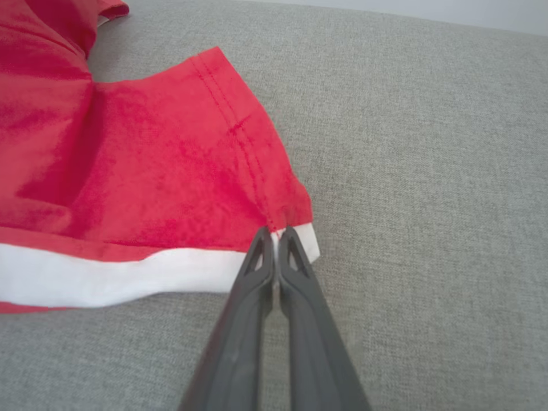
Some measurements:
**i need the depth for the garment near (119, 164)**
0.147m

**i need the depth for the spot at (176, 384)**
0.105m

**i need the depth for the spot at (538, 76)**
0.192m

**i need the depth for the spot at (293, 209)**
0.119m

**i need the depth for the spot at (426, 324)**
0.111m

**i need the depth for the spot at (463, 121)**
0.163m

